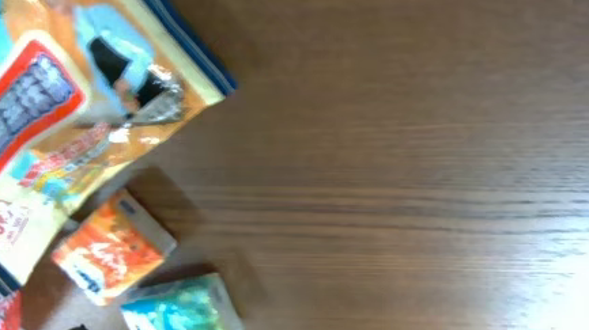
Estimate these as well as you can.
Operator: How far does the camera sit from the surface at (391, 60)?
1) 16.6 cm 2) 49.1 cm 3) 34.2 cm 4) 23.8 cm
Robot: 4
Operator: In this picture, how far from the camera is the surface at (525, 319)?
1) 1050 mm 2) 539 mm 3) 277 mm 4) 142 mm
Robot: 3
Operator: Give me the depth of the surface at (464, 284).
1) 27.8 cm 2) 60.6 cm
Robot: 1
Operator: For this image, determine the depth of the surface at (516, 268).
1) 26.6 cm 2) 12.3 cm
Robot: 1
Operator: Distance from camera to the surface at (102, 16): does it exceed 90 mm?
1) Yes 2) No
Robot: 1
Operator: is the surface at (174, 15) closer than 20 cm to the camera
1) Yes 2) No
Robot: 2
